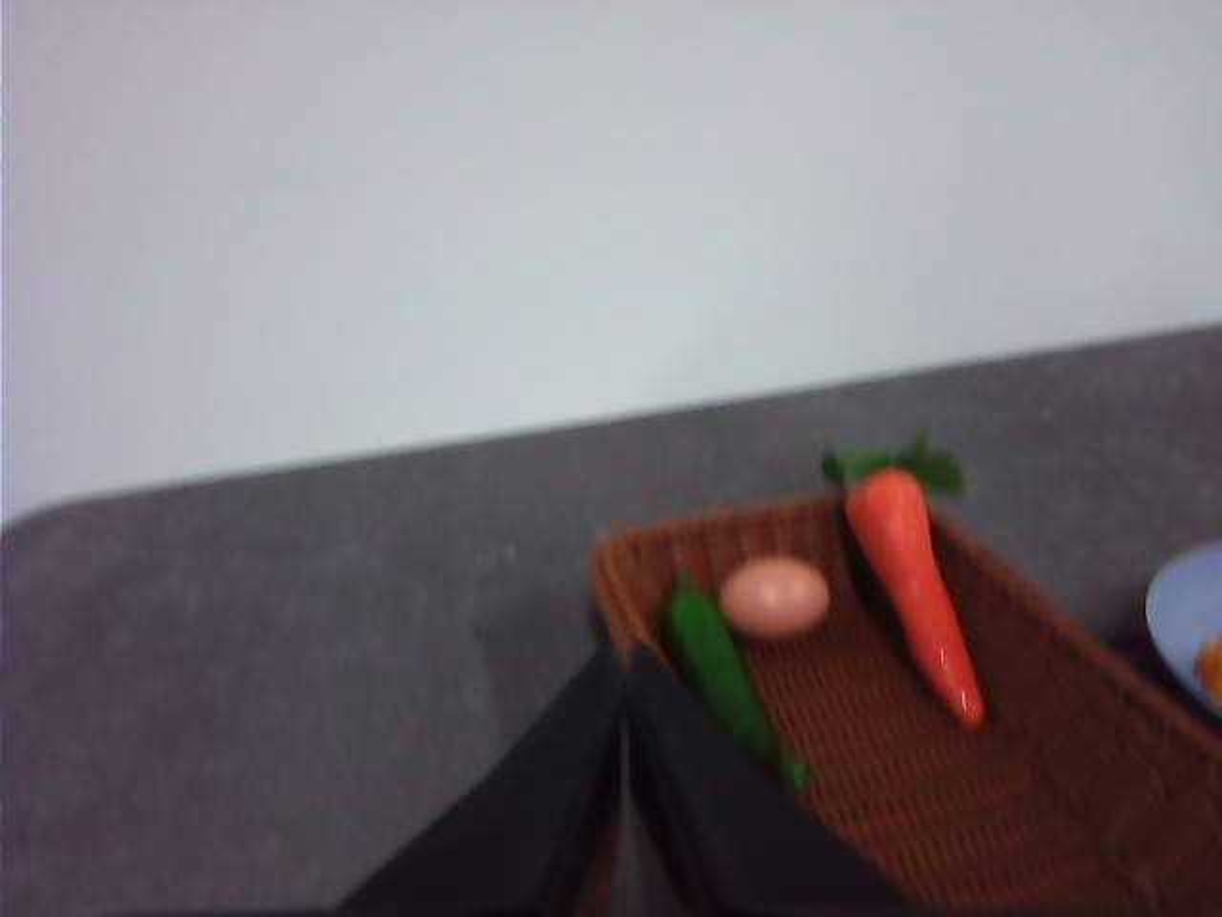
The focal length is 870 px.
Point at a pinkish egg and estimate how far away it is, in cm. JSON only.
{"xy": [774, 597], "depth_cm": 45.6}
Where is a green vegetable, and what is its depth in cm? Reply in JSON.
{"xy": [720, 671], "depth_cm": 41.0}
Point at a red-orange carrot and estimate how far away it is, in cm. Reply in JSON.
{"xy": [913, 585], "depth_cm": 44.4}
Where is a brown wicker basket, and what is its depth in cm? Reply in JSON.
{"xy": [1032, 765], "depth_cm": 38.2}
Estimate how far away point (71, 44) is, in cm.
59.5
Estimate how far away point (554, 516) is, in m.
0.649
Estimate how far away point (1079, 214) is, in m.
0.838
